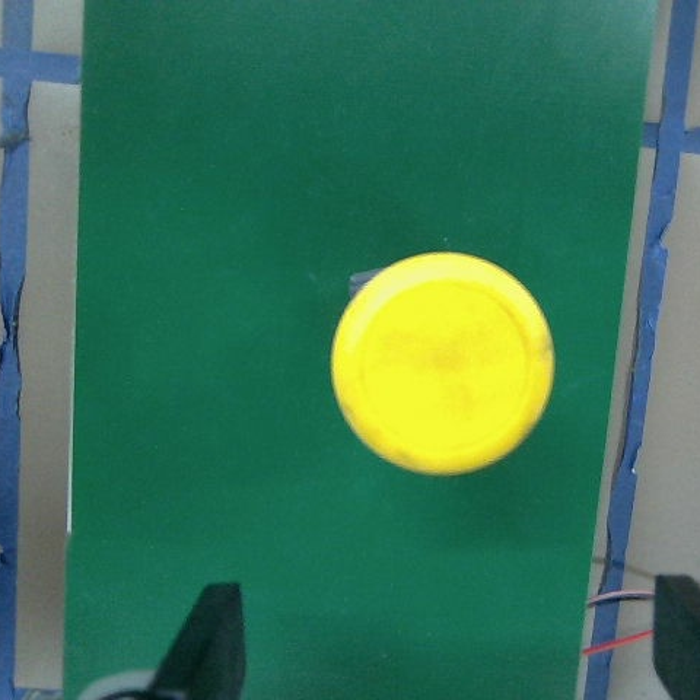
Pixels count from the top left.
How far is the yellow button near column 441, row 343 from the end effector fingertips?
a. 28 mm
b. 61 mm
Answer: b
